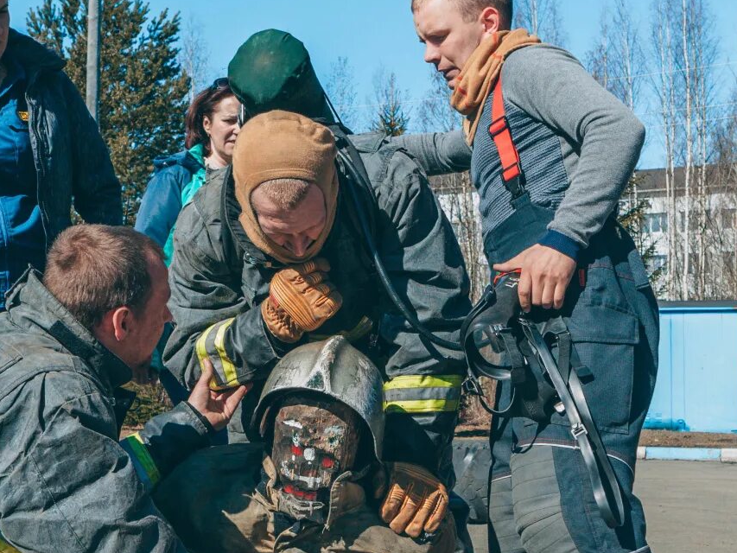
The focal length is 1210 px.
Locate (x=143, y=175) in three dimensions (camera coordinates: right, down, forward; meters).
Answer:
(-5.17, -2.31, 27.56)

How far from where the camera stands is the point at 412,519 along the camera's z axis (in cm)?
304

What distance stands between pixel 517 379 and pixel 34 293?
122 cm

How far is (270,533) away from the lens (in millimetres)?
2988

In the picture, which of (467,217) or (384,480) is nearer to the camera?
(384,480)

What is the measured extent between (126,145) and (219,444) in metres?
24.5

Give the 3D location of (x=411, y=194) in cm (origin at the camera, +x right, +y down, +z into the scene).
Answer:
(12, -23, 342)

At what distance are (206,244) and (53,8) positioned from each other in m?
27.7

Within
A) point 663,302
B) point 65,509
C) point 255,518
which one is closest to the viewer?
point 65,509

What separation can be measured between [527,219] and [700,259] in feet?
110

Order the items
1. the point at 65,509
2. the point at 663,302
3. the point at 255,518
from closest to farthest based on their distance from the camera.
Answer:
the point at 65,509
the point at 255,518
the point at 663,302

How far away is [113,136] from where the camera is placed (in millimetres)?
27446

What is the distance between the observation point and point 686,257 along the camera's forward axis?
36045mm

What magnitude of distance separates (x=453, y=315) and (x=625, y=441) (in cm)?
64

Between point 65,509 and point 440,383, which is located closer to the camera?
point 65,509

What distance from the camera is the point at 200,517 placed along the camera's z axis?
3.02 m

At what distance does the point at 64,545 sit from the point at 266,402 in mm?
722

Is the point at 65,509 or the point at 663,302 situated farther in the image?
the point at 663,302

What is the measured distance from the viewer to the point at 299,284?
323 centimetres

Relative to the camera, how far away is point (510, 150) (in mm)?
3307

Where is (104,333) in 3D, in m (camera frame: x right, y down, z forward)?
(-0.63, 0.14, 2.86)

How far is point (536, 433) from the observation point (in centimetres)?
304

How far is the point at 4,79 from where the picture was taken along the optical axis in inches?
159
